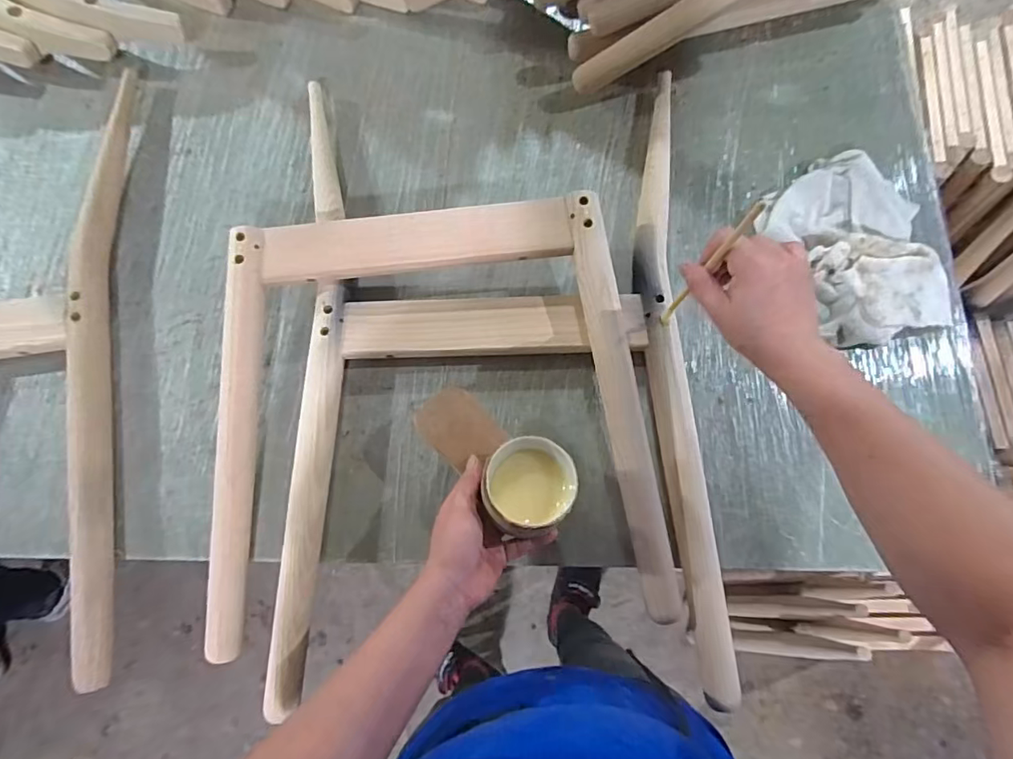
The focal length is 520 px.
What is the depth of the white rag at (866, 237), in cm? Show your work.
Endpoints: (817, 160), (923, 329)
Real span ~ 21.7 cm
Apparent span = sqrt((923 - 817)**2 + (329 - 160)**2) = 199 px
Depth = focal length * real span / apparent span = 520 * 21.7 / 199 = 56.7 cm
